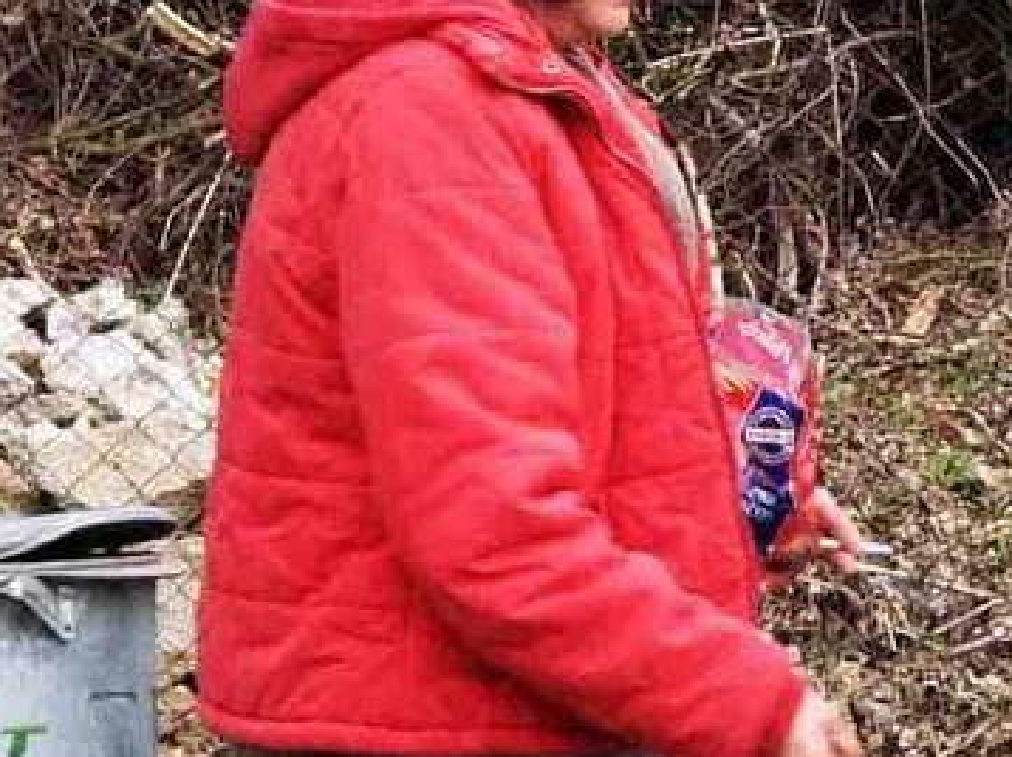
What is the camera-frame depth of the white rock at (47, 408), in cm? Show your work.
Edges: (16, 404), (87, 411)
Actual size parallel to the image plane: about 16.1 cm
Apparent size = sqrt((87 - 16)^2 + (411 - 404)^2) = 71 px
Focal length: about 3640 px
Depth = focal length * actual size / apparent size = 3640 * 16.1 / 71 = 825.4 cm
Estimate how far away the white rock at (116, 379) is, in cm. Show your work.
Edges: (48, 348), (211, 411)
Actual size parallel to the image plane: about 40.2 cm
Apparent size = sqrt((211 - 48)^2 + (411 - 348)^2) = 175 px
Depth = focal length * actual size / apparent size = 3640 * 40.2 / 175 = 836.2 cm
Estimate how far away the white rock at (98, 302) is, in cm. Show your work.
Edges: (76, 320), (131, 295)
Actual size parallel to the image plane: about 14.7 cm
Apparent size = sqrt((131 - 76)^2 + (320 - 295)^2) = 60 px
Depth = focal length * actual size / apparent size = 3640 * 14.7 / 60 = 891.8 cm
